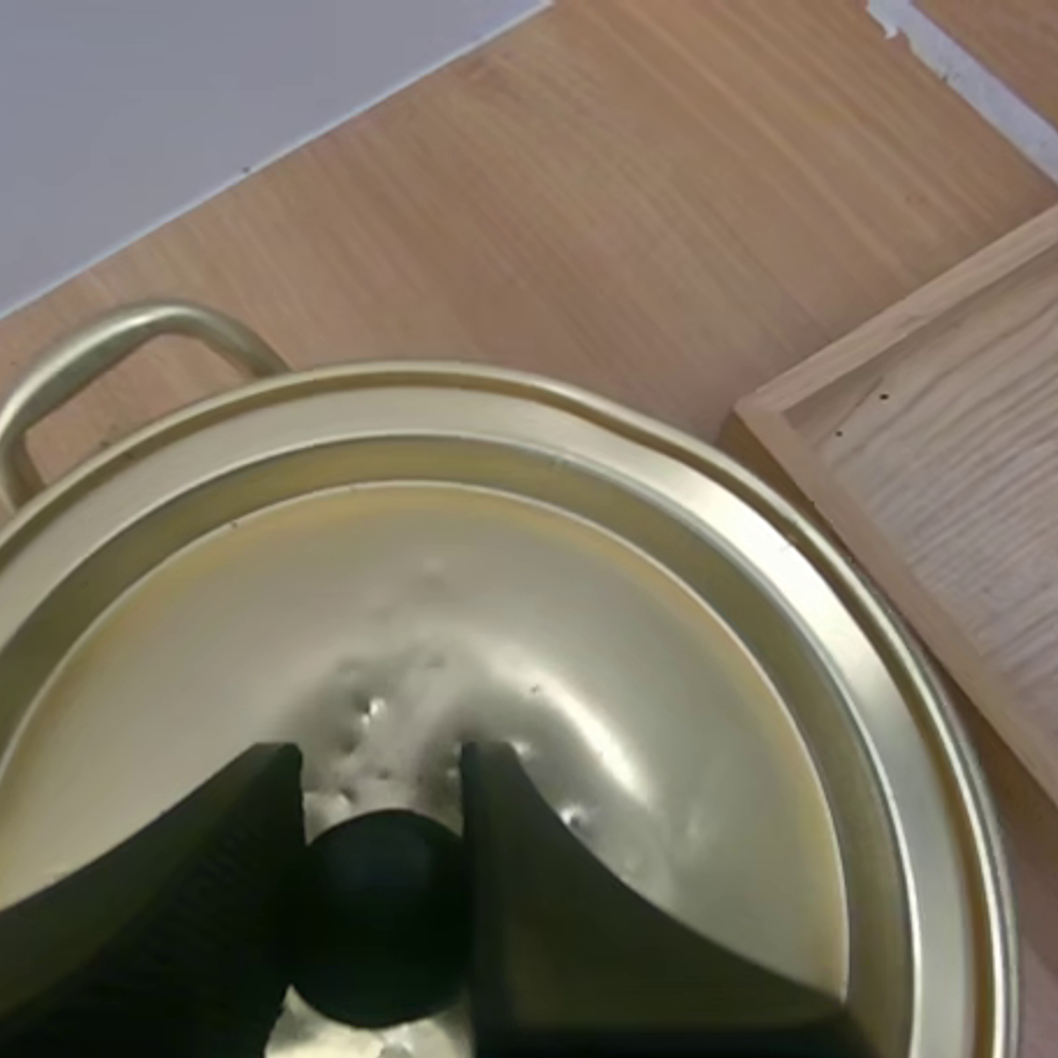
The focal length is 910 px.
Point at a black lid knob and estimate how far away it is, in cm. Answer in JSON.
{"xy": [386, 910], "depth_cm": 11.2}
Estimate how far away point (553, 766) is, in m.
0.138
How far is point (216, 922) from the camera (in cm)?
9.1
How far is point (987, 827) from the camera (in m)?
0.131
